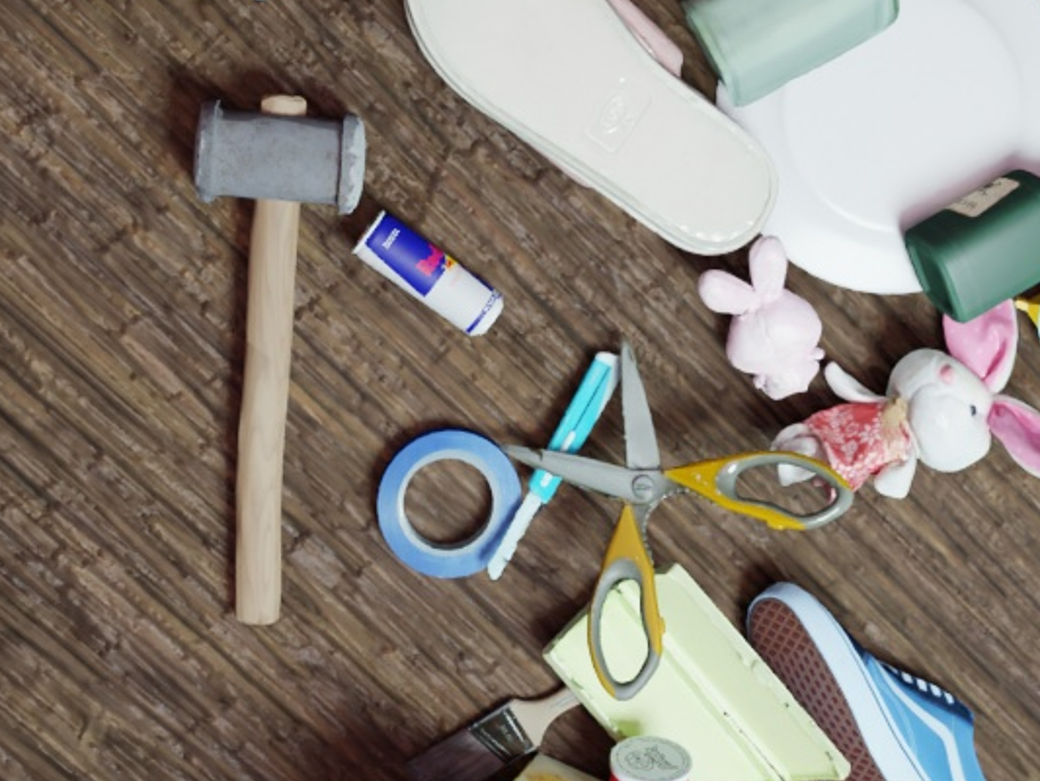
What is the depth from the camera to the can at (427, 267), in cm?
110.8
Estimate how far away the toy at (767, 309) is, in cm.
114.3
